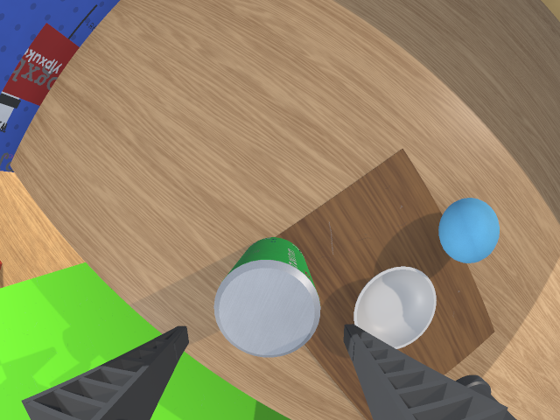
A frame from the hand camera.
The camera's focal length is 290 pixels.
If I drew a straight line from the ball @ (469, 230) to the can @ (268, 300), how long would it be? 7.6 inches or so.
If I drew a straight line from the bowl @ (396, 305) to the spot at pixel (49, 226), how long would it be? 52.0 inches or so.
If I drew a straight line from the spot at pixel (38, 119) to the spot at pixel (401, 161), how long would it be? 18.5 inches or so.
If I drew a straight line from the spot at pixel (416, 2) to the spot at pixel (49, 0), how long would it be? 17.8 inches or so.
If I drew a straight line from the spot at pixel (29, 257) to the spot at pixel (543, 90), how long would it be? 69.4 inches or so.
